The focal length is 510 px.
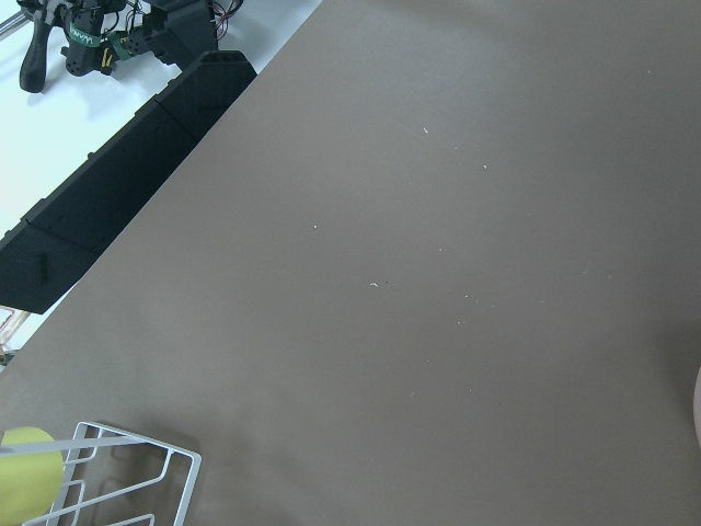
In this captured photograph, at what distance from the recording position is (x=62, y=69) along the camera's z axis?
78.1 cm

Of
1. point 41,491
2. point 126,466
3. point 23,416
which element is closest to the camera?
point 41,491

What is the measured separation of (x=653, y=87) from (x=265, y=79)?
0.392m

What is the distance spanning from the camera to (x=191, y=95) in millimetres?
555

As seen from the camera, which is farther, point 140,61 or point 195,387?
point 140,61

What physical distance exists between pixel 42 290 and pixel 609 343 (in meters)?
0.608

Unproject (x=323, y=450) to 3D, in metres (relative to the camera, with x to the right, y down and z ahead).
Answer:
(-0.024, 0.162, 0.446)

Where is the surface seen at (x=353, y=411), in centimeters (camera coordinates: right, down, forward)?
(0.2, 12.9, 45.0)

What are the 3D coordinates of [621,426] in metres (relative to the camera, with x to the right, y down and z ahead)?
(0.214, 0.127, 0.401)

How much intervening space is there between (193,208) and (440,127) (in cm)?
27.2

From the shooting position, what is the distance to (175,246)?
0.537m

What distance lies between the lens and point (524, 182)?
47.4 centimetres

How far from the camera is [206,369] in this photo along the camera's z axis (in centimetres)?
49.2

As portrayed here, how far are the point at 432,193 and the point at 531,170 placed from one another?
0.094 metres

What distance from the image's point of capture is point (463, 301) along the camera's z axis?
0.455m

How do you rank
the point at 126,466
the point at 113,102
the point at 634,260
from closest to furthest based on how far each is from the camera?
the point at 634,260 → the point at 126,466 → the point at 113,102

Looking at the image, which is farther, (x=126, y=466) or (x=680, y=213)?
(x=126, y=466)

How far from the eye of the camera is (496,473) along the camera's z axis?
41.2 cm

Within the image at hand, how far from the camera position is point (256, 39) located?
720mm

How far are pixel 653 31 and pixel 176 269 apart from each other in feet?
1.725

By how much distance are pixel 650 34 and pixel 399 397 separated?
419mm

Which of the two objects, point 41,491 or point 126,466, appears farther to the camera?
point 126,466

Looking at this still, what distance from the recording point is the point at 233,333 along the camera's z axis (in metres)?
0.496
